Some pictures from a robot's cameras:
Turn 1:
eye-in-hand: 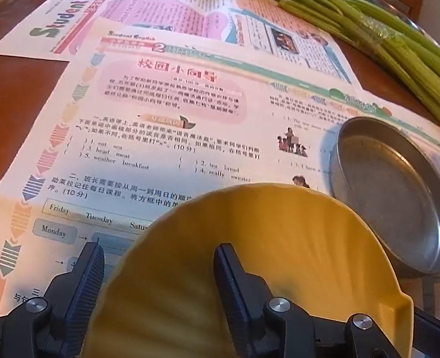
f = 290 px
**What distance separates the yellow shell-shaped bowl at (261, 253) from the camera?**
5.3 in

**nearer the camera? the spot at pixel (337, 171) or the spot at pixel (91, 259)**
the spot at pixel (91, 259)

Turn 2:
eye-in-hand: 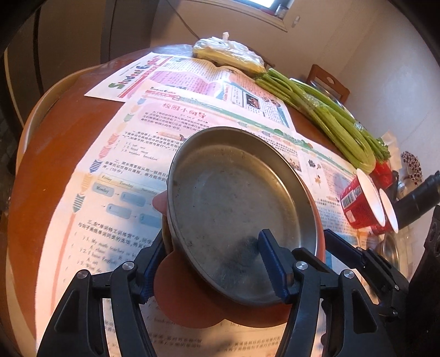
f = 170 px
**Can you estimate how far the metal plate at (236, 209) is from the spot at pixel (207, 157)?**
1.7 in

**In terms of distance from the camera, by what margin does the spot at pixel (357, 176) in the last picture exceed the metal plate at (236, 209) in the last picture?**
2.9 in

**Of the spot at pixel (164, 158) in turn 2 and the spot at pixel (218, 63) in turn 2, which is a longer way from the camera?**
the spot at pixel (218, 63) in turn 2

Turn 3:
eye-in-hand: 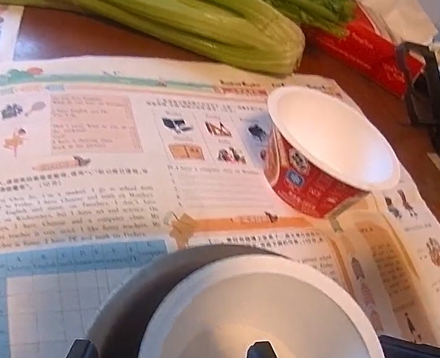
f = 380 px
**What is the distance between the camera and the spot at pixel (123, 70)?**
12.8 in

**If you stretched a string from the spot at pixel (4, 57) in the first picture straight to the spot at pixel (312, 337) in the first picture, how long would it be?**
10.8 in

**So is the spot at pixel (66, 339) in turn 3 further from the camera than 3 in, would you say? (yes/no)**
yes

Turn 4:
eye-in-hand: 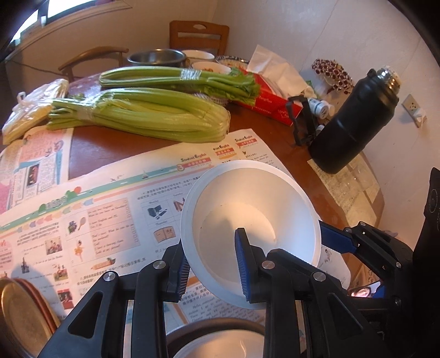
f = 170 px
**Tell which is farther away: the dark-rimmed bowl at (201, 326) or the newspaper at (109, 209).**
the newspaper

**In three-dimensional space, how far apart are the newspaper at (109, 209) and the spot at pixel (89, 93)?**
14.3 in

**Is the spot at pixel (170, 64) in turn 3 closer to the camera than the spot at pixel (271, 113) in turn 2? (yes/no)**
no

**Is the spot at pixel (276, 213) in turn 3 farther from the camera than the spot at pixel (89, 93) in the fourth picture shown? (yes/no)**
no

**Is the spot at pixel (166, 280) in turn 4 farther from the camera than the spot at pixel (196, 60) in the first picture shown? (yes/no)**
no

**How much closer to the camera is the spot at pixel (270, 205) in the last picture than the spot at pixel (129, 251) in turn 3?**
2.0 in

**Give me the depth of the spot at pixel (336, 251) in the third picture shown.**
10.1 in

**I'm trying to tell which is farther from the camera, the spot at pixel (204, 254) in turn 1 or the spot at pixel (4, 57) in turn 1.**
the spot at pixel (4, 57) in turn 1

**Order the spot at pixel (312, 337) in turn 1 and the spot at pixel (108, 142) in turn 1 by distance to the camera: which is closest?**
the spot at pixel (312, 337) in turn 1

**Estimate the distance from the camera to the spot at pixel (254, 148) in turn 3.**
12.0 in

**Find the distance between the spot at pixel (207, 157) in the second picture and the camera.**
5.0 in

